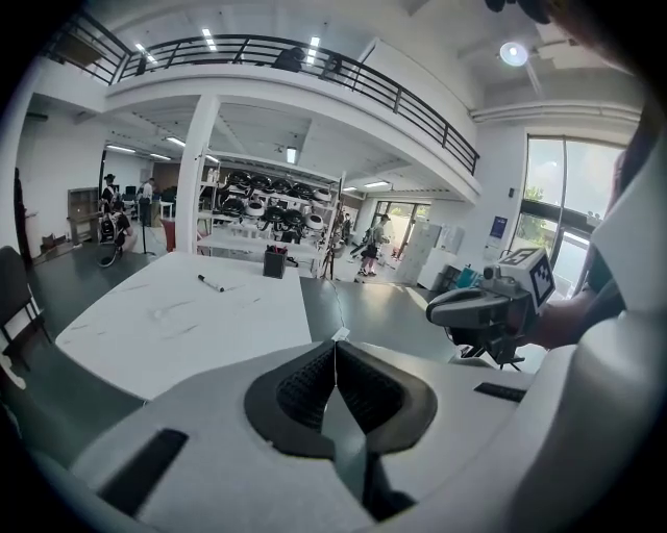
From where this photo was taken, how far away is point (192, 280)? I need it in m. Somewhere near 0.49 metres.
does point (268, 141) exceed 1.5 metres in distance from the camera Yes
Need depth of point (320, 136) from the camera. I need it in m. Somewhere near 2.81 metres.
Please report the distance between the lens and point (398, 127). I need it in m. Approximately 1.82 metres.
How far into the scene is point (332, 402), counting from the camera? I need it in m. Maybe 0.89 metres.
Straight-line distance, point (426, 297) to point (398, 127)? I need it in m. That's roughly 3.23 metres.
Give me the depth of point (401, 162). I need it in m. The camera is 2.95 metres from point (401, 162).
